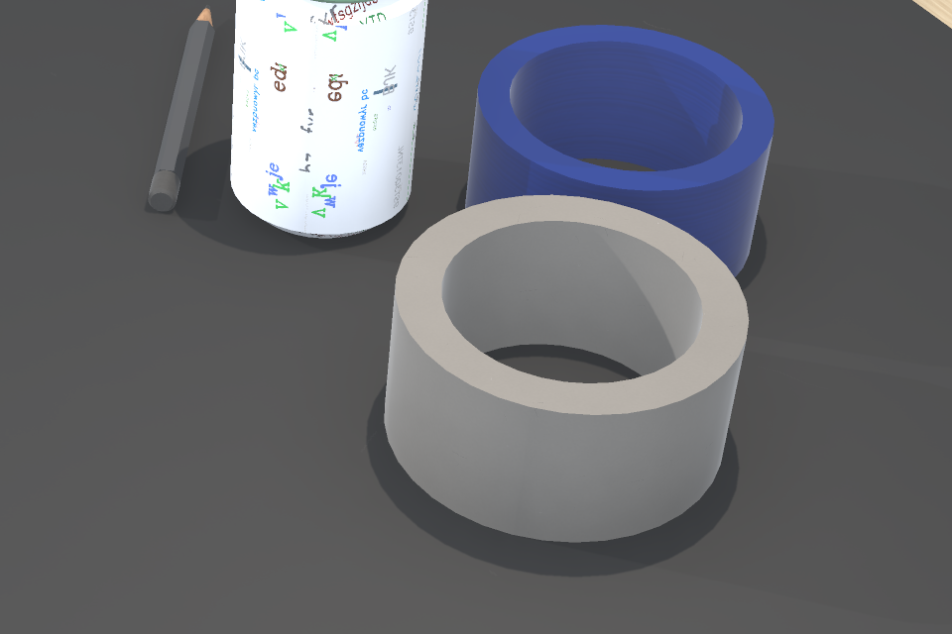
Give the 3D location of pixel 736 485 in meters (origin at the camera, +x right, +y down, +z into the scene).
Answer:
(0.077, 0.050, 0.710)

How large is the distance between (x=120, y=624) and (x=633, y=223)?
0.652 ft

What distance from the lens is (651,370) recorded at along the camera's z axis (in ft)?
2.434

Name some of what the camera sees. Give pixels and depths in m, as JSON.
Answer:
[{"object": "pencil", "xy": [181, 114], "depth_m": 0.821}]

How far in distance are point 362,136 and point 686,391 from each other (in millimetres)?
153

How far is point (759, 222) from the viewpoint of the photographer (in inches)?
32.15

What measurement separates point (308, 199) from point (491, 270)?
0.076 m

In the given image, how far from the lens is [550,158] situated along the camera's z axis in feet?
2.461

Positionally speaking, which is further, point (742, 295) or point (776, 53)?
point (776, 53)

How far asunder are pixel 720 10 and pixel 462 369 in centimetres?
30.7

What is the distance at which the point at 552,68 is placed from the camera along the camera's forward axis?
2.647ft

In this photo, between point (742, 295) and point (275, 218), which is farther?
point (275, 218)

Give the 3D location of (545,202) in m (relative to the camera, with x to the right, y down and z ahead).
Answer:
(0.021, -0.035, 0.731)

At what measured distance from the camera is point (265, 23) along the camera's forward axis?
2.422 ft

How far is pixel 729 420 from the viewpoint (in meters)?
0.706

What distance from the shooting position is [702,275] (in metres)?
0.709

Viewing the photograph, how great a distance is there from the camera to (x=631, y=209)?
2.404 ft

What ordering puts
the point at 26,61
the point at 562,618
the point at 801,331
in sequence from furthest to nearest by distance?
1. the point at 26,61
2. the point at 801,331
3. the point at 562,618
